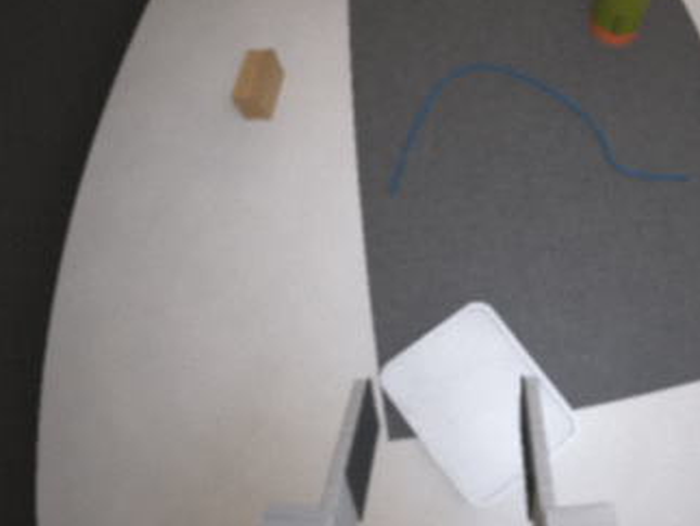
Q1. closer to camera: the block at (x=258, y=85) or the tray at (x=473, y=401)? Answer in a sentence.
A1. It's the tray.

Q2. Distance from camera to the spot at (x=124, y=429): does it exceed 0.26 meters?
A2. Yes.

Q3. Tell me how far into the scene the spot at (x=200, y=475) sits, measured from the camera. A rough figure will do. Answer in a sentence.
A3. It's roughly 0.40 meters from the lens.

